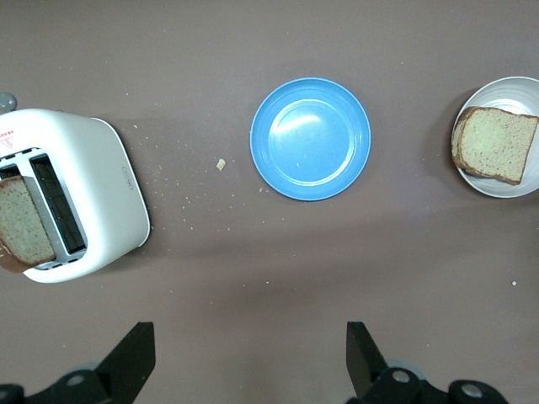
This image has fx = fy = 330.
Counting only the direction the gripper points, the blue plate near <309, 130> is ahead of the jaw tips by 15.6 inches.
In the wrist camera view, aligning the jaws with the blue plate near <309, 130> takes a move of 2.8 inches right and 6.1 inches up.
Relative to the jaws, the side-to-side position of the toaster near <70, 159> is 9.5 inches left.
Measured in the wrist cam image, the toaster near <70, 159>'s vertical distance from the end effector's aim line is 3.9 inches up.
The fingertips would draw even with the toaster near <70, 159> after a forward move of 9.8 inches.
